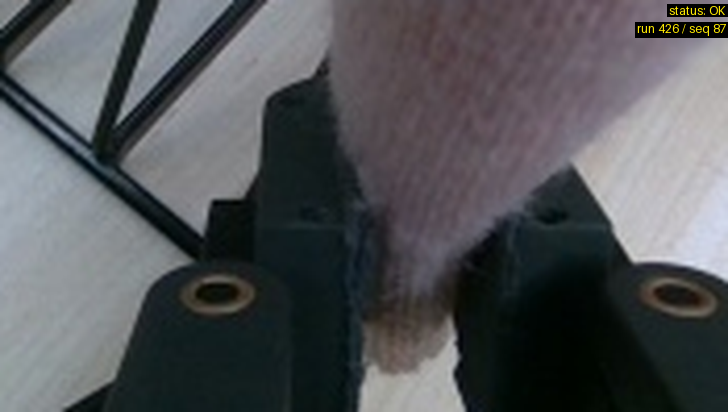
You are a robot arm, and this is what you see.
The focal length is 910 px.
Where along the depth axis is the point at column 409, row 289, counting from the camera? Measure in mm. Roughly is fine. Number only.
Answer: 92
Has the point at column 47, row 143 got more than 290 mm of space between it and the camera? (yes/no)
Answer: No.
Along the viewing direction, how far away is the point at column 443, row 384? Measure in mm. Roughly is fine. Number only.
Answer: 181
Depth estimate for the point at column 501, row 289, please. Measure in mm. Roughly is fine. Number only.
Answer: 80
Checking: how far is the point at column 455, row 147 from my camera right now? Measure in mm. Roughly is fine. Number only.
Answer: 75
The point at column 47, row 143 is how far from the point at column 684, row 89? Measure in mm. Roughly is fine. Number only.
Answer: 137
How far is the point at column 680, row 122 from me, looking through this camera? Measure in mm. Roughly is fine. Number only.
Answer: 200
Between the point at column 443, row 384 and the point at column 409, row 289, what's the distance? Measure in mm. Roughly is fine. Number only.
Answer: 94
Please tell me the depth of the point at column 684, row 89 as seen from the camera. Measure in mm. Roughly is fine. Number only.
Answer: 202
